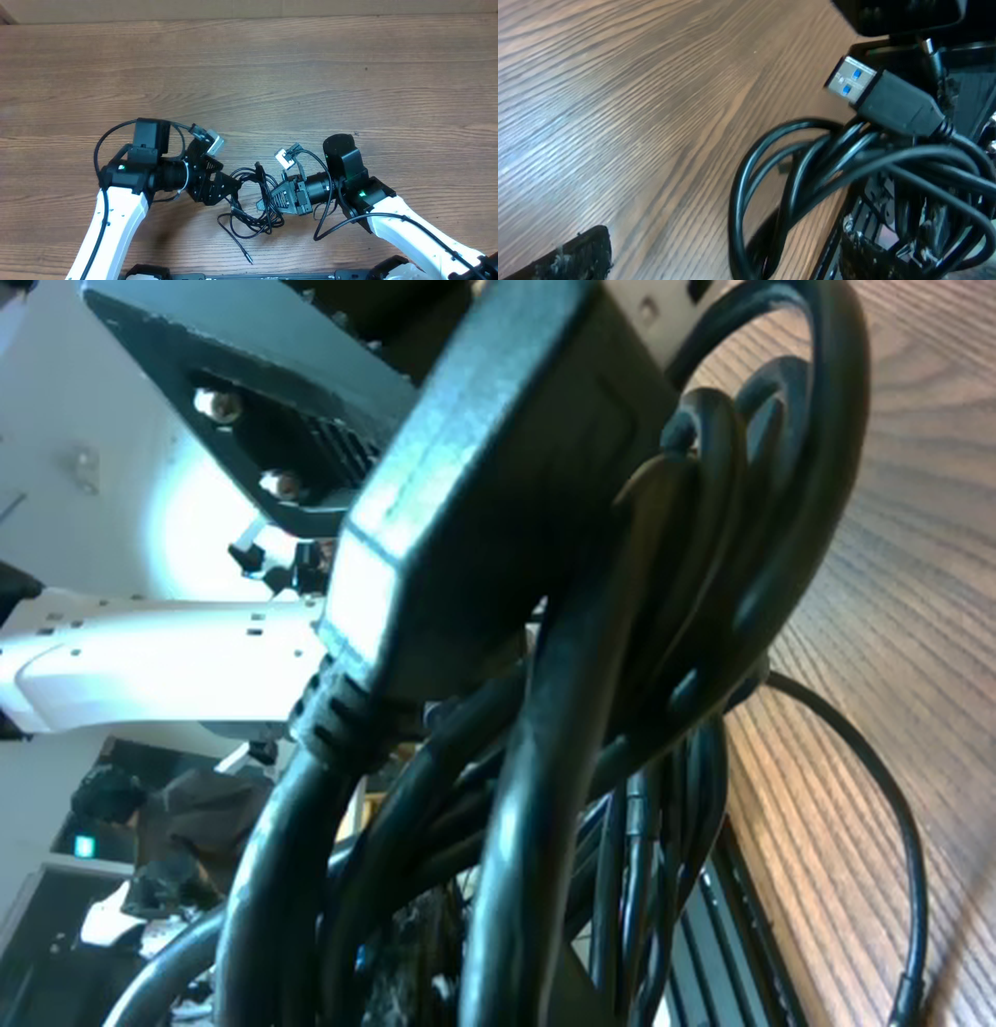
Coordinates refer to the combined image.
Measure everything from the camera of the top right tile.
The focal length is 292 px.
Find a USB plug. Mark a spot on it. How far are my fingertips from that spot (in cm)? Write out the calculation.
Where the fingertips would meet: pixel (726, 243), depth ≈ 9.5 cm
USB plug: pixel (863, 80), depth ≈ 12.0 cm
Forward = object depth − fingertip depth = 12.0 − 9.5 = 2.5 cm
Right of the fingertips ≈ 5.6 cm
Down from the fingertips ≈ -5.9 cm
Total distance = √(forward² + right² + down²) = √(2.5² + 5.6² + (-5.9)²) = 8.5 cm
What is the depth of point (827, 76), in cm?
44.0
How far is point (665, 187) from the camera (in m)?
0.262
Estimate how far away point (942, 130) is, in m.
0.120
